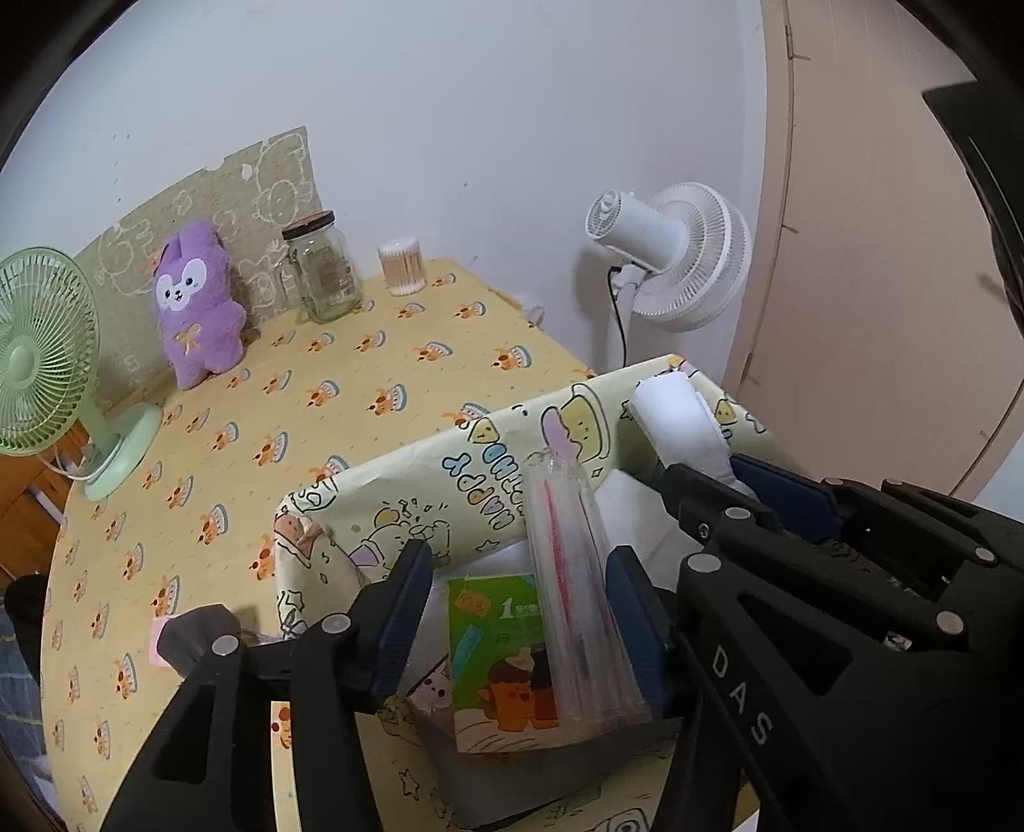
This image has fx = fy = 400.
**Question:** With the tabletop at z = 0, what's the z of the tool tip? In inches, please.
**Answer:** 3.3

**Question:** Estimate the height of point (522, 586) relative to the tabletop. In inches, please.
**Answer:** 2.4

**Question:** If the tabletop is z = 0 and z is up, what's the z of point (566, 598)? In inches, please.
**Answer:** 3.0

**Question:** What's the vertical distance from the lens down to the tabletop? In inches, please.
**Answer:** 7.9

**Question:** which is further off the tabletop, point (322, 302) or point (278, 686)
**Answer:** point (278, 686)

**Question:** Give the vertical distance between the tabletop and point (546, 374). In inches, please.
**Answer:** 0.0

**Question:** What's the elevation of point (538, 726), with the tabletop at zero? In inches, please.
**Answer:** 2.3

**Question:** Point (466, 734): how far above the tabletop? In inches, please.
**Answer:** 2.2

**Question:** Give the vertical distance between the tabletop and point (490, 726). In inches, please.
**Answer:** 2.3

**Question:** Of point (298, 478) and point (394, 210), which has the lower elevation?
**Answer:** point (298, 478)

